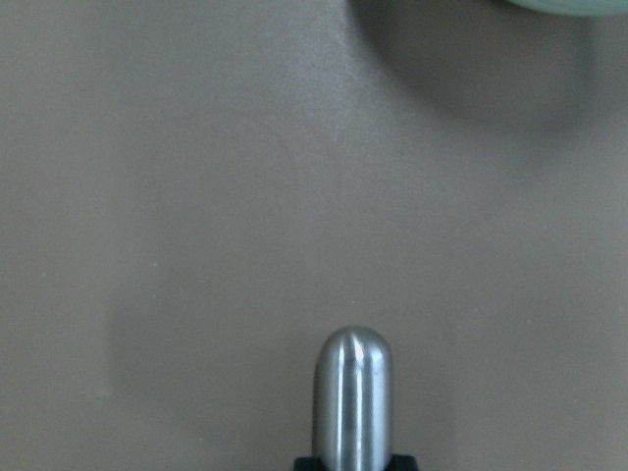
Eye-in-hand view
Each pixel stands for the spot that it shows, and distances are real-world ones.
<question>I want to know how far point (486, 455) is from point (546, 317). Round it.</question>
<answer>2 in</answer>
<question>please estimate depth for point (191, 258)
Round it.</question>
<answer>7 in</answer>
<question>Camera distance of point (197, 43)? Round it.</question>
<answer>7 in</answer>
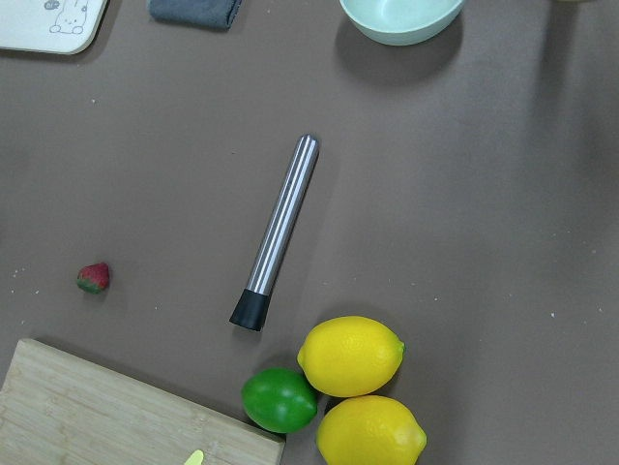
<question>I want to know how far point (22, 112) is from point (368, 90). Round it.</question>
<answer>19 in</answer>
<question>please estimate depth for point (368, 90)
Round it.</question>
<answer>19 in</answer>
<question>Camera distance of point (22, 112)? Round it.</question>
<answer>24 in</answer>
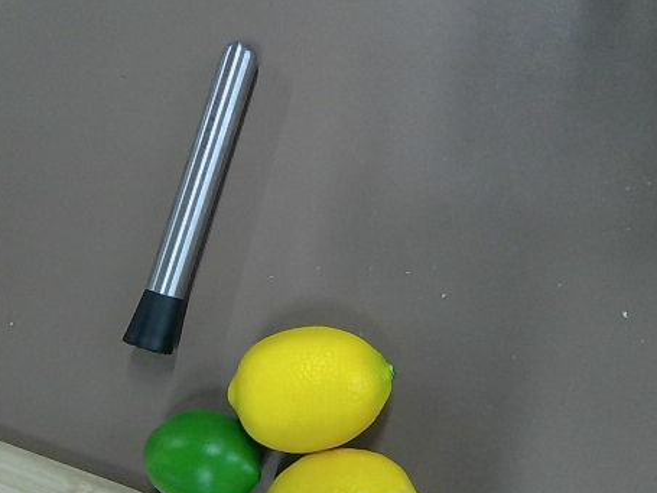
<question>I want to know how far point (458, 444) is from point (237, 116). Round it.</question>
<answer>10 in</answer>
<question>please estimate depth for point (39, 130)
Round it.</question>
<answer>19 in</answer>
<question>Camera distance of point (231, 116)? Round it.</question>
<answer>17 in</answer>
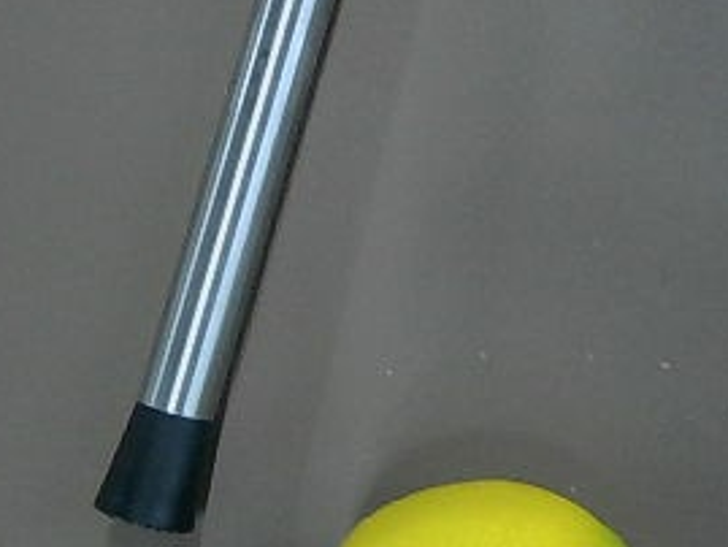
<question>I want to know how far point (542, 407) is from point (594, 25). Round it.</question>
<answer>5 in</answer>
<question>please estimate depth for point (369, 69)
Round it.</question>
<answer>16 in</answer>
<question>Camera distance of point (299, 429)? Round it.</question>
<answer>16 in</answer>
